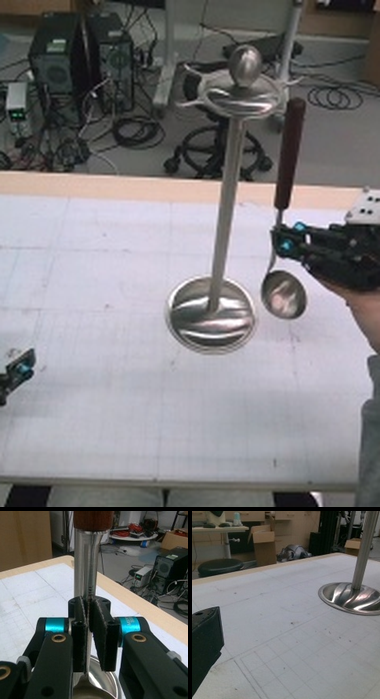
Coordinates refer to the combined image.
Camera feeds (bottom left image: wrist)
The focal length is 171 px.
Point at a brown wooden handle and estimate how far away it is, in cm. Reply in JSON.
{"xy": [92, 520], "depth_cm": 8.7}
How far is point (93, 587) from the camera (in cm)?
11.4
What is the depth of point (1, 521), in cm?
179.3
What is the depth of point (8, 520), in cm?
181.4
